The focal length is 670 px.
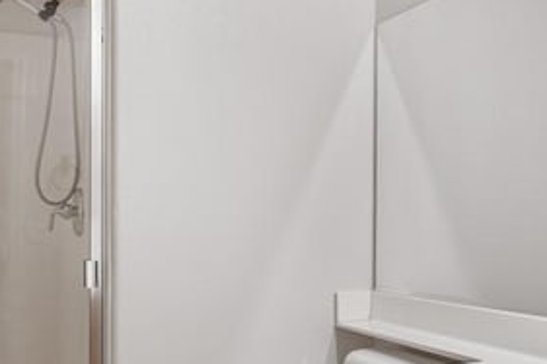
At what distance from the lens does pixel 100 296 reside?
203 centimetres

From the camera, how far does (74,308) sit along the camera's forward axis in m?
2.10

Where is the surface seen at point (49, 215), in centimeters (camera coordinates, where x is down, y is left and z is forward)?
(11, 71, 215)

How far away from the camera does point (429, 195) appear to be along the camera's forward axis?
7.17 ft

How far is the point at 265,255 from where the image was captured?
2.22 metres

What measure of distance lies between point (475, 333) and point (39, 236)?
1.38 metres

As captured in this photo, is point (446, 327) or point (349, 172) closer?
point (446, 327)

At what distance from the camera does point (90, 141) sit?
6.84 feet

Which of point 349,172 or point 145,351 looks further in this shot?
point 349,172

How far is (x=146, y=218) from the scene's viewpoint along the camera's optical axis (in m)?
2.04

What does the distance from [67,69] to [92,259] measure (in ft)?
2.00

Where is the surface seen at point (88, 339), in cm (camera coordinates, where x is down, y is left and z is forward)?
(49, 57, 205)

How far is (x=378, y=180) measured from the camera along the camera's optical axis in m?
2.41

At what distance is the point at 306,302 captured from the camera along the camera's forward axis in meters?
2.27

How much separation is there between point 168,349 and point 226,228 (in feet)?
1.38

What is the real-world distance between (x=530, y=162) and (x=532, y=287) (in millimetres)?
344

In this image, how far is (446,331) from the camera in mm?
2010

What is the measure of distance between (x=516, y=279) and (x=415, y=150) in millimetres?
576

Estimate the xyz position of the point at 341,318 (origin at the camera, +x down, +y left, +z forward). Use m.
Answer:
(0.48, -0.24, 2.31)

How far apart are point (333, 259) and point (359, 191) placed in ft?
0.86
